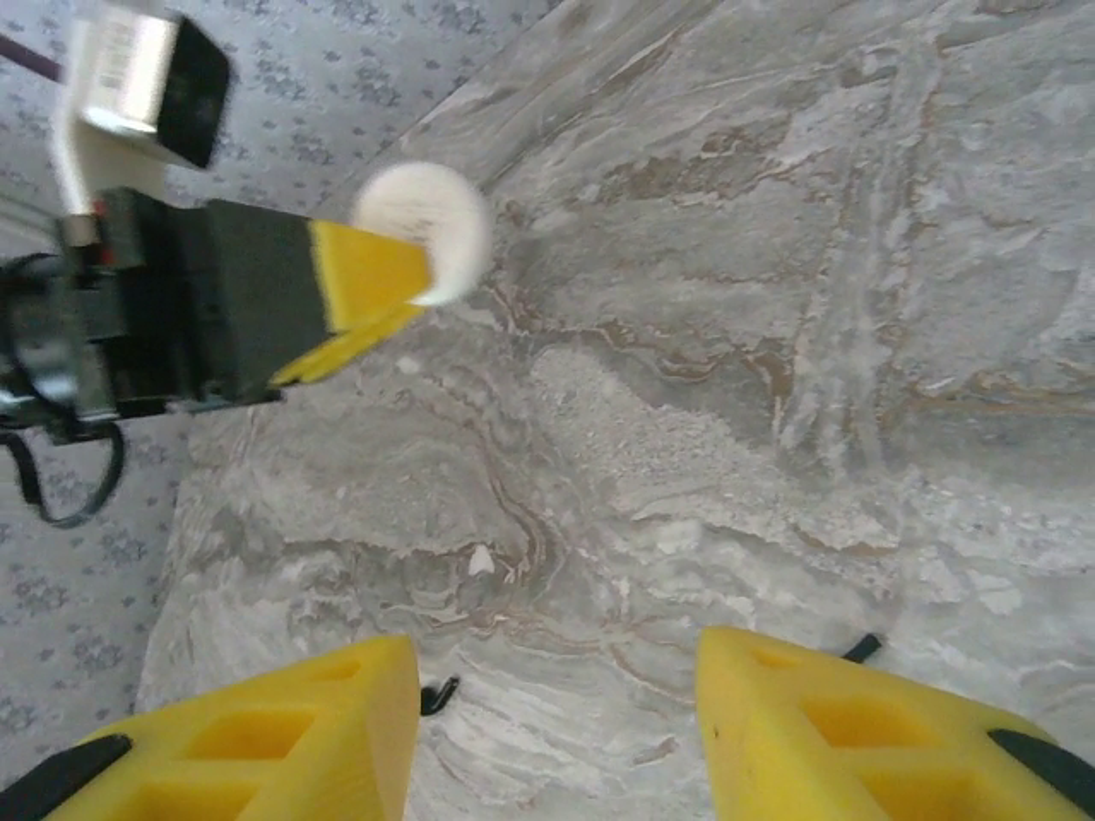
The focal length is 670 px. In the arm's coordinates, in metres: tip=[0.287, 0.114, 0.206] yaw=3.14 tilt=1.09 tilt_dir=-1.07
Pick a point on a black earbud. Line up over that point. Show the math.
Black earbud: at (440, 693)
Going straight down, the gripper lands at: (948, 695)
Gap right in the image ≈ -0.260 m
Gap up in the image ≈ 0.013 m
Image right, in the arm's axes = (cos(yaw), sin(yaw)) = (cos(3.14), sin(3.14)) = (-1.000, 0.002)
Image up, in the arm's axes = (-sin(yaw), cos(yaw)) = (-0.002, -1.000)
Move = gap right * image right + gap up * image up = -0.260 * (-1.000, 0.002) + 0.013 * (-0.002, -1.000) = (0.260, -0.014) m
New position = tip + move = (0.287, 0.114) + (0.260, -0.014) = (0.547, 0.100) m
Distance to move = sqrt(0.260^2 + (-0.014)^2) = 0.260 m
Lined up to begin with (within 0.02 m)? 0.260 >= 0.02, so no
